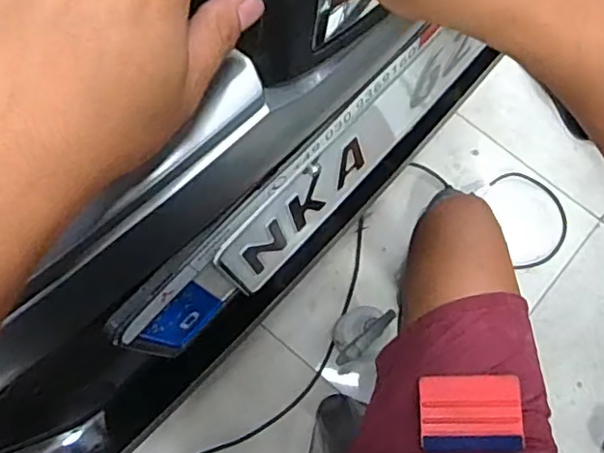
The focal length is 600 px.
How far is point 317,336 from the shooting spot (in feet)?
3.71

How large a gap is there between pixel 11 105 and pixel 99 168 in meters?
0.03

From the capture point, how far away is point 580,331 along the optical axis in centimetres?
109.9

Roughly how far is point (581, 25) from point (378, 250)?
0.92m

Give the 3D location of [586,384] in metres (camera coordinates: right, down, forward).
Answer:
(0.533, 0.297, 1.073)

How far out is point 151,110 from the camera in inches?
9.11

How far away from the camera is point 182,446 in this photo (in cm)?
109.4

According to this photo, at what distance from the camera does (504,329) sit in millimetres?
610

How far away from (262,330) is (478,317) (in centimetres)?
60.1

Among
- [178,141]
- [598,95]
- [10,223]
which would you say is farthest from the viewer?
[178,141]

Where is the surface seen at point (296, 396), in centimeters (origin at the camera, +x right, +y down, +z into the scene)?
(-0.9, 31.8, 111.6)

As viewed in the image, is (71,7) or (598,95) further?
(598,95)

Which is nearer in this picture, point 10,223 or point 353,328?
point 10,223

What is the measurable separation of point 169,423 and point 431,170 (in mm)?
696

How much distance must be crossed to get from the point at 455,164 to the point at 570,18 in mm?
977

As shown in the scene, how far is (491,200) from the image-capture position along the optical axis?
1.17 meters

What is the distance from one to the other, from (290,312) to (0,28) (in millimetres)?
970

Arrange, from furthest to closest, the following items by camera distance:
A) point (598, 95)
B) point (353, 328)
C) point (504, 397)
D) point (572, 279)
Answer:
point (572, 279) > point (353, 328) > point (504, 397) > point (598, 95)

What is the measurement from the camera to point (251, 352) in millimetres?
1145

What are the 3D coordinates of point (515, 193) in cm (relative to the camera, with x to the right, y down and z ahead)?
(42.4, -6.6, 115.1)

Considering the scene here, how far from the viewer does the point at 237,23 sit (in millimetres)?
266

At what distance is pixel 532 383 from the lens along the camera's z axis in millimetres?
611
